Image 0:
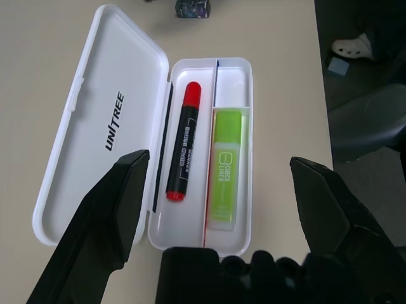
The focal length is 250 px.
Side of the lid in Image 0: left.
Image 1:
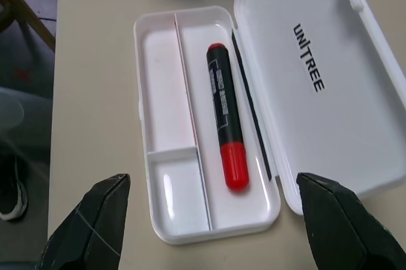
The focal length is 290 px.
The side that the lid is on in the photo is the right.
